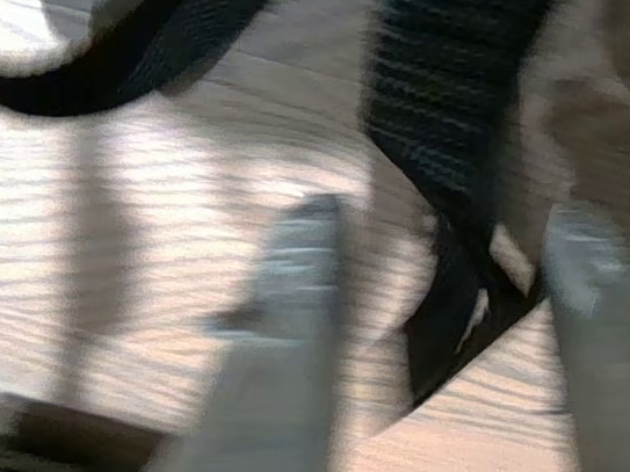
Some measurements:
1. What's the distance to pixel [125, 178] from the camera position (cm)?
28.3 centimeters
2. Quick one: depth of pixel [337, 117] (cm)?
25.1 centimeters
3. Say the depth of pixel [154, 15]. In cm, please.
24.9 centimeters
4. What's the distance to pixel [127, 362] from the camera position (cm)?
32.7 centimeters
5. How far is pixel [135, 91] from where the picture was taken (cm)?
26.4 centimeters
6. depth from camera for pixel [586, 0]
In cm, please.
21.6 centimeters
